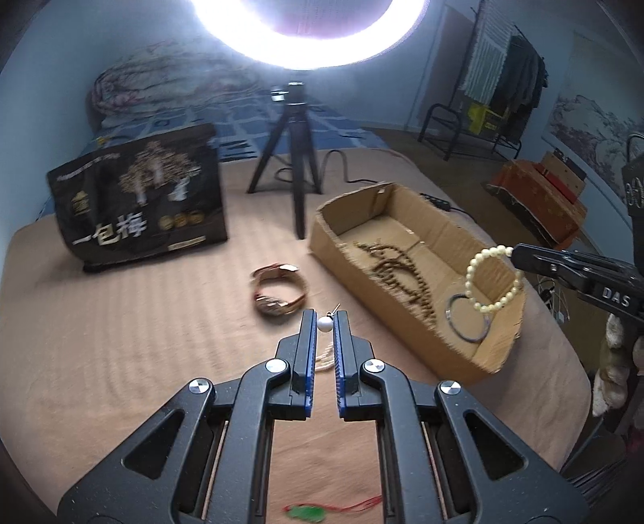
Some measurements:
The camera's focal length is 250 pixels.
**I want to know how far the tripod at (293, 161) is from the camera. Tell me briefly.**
Close to 0.297 m.

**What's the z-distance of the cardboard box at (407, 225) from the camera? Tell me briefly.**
Maybe 0.371 m.

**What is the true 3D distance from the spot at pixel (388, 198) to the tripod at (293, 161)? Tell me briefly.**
Estimated: 0.163 m.

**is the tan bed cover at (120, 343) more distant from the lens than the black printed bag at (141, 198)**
no

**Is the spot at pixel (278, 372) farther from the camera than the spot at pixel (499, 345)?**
no

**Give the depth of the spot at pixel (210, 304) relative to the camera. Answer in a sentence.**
The spot at pixel (210, 304) sits about 0.243 m away.

